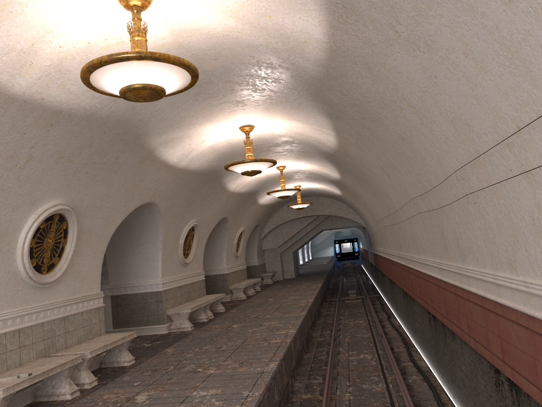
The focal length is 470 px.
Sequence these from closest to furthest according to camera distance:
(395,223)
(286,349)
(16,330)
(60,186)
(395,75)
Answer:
(395,75), (16,330), (60,186), (286,349), (395,223)

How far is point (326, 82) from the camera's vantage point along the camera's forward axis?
18.6ft

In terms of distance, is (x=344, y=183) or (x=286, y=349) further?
(x=344, y=183)

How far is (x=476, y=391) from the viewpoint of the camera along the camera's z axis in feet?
19.3

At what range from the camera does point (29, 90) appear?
4.90 metres

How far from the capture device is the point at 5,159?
5338 millimetres

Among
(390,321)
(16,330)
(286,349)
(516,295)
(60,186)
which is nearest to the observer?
(516,295)

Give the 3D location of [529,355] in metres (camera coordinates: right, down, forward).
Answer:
(1.98, 1.16, 3.59)

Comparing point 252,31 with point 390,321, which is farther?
point 390,321

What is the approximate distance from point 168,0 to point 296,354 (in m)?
6.71

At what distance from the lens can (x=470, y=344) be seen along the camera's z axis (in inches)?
213

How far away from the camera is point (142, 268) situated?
1099cm

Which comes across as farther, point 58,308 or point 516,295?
point 58,308

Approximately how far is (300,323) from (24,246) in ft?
19.8

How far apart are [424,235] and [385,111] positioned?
2880 mm

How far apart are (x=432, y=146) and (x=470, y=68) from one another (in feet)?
5.92

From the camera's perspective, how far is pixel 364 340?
516 inches

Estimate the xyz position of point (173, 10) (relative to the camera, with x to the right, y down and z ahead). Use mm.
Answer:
(-936, -1843, 4497)

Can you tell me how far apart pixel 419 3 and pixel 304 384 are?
25.9 ft

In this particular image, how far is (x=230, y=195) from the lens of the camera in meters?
14.2

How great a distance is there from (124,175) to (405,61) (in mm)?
5557

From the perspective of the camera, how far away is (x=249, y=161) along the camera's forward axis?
27.6 feet

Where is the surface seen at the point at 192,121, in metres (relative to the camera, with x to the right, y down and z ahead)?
(-1.32, -1.37, 7.87)
